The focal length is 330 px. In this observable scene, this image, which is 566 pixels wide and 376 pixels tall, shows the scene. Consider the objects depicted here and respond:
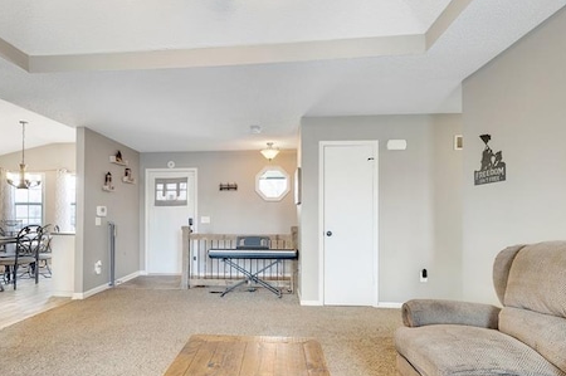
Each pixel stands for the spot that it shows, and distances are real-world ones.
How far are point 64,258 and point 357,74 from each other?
4.62m

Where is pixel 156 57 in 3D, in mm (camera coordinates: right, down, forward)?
(-1097, -1106, 2843)

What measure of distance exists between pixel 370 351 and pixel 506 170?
182cm

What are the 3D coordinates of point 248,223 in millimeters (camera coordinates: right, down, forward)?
(-726, 724, 6555)

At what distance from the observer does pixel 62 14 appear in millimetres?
2332

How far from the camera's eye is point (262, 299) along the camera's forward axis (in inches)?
179

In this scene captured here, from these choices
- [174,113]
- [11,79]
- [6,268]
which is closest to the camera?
[11,79]

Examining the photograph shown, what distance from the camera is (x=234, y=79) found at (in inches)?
125

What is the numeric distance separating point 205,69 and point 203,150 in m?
3.72

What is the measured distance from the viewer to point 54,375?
7.02ft

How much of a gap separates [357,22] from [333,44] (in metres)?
0.26

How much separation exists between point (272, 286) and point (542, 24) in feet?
14.1

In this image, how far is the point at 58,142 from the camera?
276 inches

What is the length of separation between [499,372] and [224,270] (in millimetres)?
4561

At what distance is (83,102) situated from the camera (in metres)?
3.60

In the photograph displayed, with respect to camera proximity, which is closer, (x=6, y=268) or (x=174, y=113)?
(x=174, y=113)

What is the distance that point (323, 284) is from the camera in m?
4.36

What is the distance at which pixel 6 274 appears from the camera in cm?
537

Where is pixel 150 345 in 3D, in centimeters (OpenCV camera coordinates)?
(-121, 143, 279)

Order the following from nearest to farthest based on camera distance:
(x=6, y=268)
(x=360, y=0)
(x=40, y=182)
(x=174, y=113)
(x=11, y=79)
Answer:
(x=360, y=0), (x=11, y=79), (x=174, y=113), (x=6, y=268), (x=40, y=182)

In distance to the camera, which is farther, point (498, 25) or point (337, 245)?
point (337, 245)

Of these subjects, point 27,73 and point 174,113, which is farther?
point 174,113

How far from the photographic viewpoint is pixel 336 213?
4.44 m
